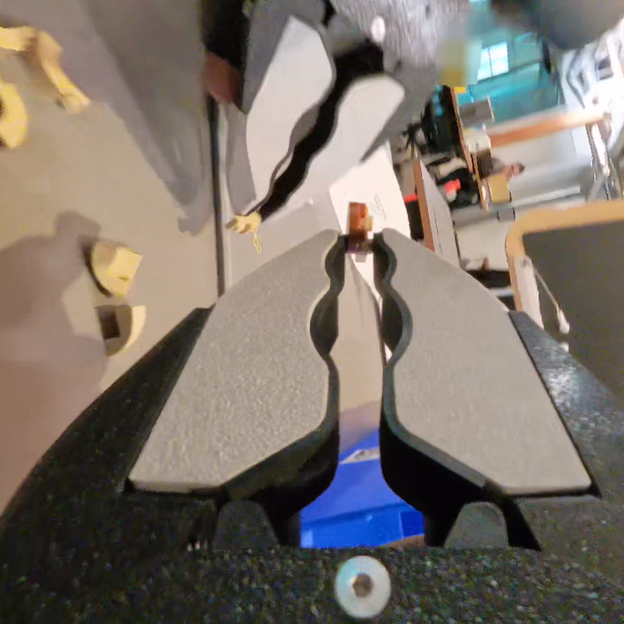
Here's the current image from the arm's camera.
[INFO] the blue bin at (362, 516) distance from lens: 17.9 centimetres
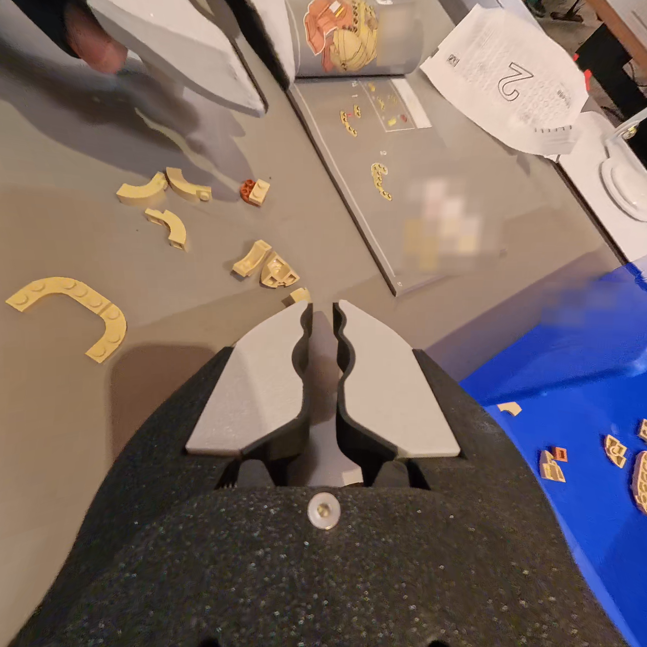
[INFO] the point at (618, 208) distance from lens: 30.0 centimetres
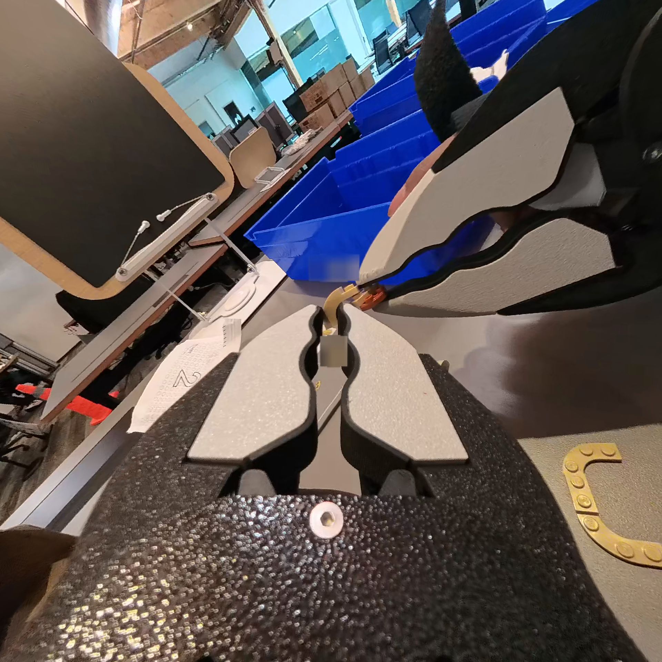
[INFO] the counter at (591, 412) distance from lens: 15.2 centimetres
